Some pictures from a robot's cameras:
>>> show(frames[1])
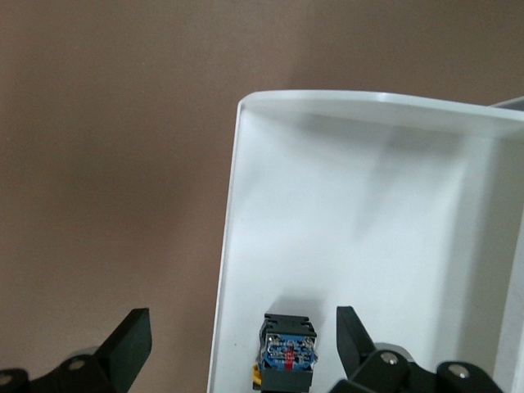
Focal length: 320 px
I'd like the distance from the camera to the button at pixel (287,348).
0.207 m from the camera.

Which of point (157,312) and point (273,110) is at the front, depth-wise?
Point (273,110) is nearer the lens.

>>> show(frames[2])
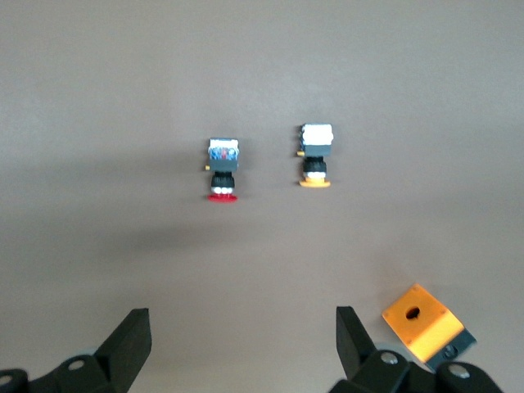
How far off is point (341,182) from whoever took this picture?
0.423 m, roughly.

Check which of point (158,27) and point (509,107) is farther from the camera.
Point (509,107).

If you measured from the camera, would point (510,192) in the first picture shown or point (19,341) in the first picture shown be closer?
That's point (510,192) in the first picture shown.

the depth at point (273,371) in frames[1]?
Looks like 0.206 m.

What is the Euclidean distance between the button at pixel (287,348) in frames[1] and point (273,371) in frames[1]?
0.017 m or so.

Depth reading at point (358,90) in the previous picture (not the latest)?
The camera is 0.362 m from point (358,90) in the previous picture (not the latest).

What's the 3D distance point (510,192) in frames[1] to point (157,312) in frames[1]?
I get 0.369 m.

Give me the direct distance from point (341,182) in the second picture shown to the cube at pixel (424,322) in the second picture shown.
~0.212 m

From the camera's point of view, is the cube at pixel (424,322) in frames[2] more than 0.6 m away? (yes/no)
no

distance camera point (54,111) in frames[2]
0.373 m from the camera.

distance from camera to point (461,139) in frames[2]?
Close to 0.425 m.

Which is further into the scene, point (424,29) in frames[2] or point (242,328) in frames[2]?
Point (242,328) in frames[2], by depth.

